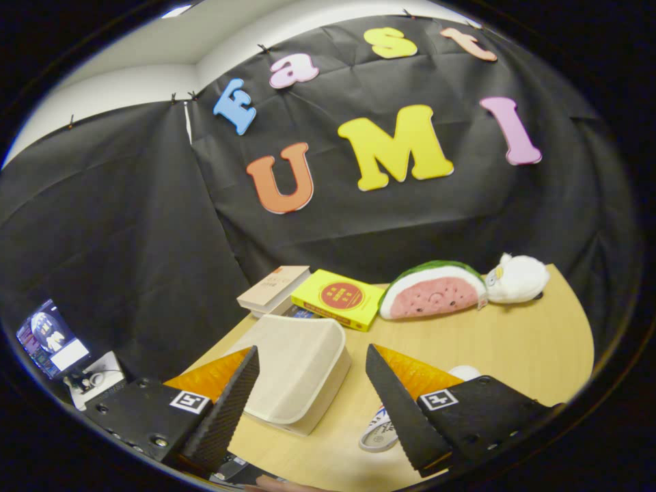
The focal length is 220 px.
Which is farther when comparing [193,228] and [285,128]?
[193,228]

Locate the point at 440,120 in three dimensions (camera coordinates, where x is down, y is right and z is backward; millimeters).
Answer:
(-477, 378, -539)

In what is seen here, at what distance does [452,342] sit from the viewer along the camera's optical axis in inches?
15.77

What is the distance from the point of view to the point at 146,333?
66.5 cm

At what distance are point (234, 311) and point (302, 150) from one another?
0.97 m

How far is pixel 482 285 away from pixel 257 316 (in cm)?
69.2

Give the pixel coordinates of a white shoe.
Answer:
(382, 430)

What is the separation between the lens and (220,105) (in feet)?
2.79

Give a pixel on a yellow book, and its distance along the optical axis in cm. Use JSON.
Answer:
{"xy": [339, 298], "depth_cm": 62.6}

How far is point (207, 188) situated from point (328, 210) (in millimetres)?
711

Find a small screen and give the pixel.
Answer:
[50, 339]

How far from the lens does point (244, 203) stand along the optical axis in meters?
1.00

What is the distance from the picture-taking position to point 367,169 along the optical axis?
72.3 centimetres

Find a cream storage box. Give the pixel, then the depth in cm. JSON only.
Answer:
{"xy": [297, 372], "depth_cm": 29.1}

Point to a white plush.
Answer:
(517,279)

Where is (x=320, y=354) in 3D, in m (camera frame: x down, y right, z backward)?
(0.208, -0.011, -0.328)

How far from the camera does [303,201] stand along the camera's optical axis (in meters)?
0.88

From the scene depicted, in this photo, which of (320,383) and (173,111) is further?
(173,111)

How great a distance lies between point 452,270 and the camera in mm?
479

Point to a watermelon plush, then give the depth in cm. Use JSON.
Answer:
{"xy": [432, 290], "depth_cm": 48.9}

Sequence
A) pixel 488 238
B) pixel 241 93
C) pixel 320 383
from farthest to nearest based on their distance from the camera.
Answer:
pixel 241 93 > pixel 488 238 > pixel 320 383

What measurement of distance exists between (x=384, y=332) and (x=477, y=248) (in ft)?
1.57

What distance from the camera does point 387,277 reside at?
2.774ft
